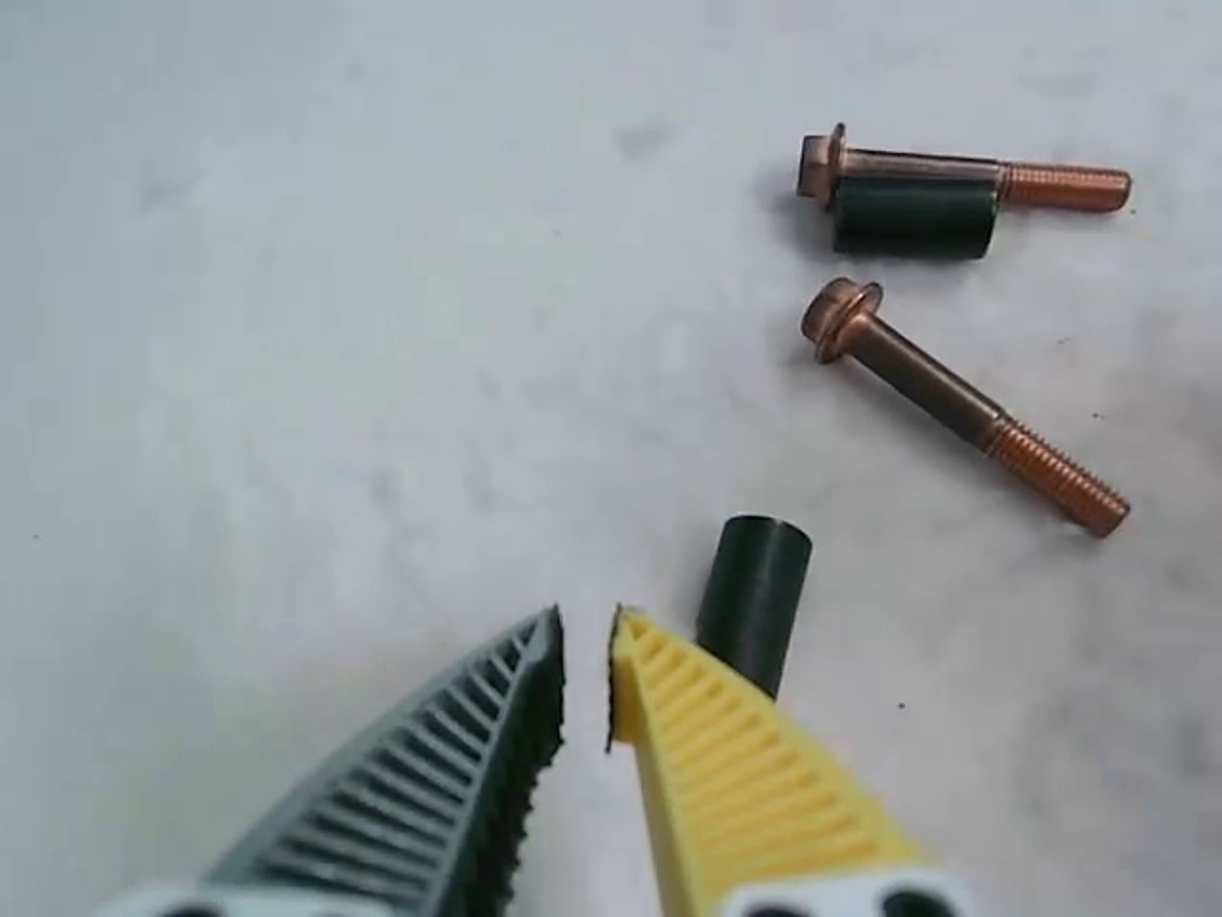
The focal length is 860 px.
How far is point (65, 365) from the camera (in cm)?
23.4
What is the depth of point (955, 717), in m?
0.157
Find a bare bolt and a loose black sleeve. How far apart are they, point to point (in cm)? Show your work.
Bare bolt: at (959, 405), depth ≈ 17.5 cm
Loose black sleeve: at (755, 597), depth ≈ 15.9 cm
Difference across the image ≈ 5.7 cm
Depth difference = 17.5 − 15.9 = 1.6 cm
Distance = √(difference across the image² + depth difference²) = √(5.7² + 1.6²) = 5.9 cm
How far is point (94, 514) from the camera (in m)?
0.209
